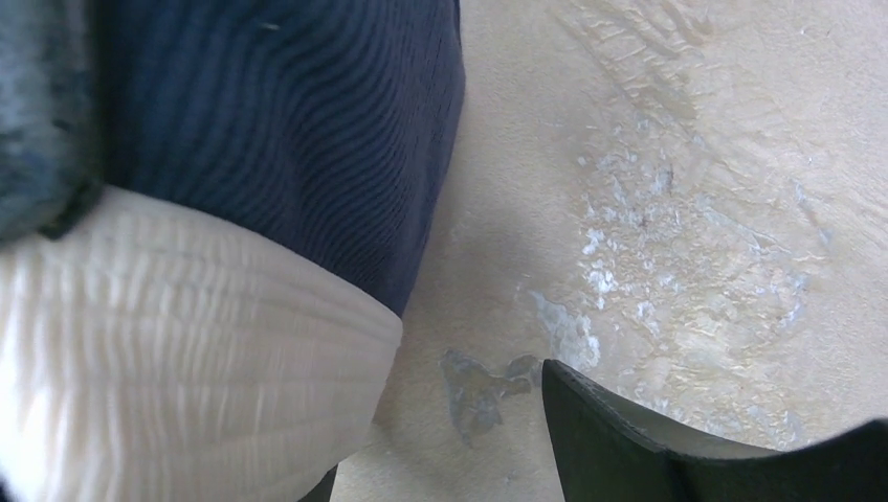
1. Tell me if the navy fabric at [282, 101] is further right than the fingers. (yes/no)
No
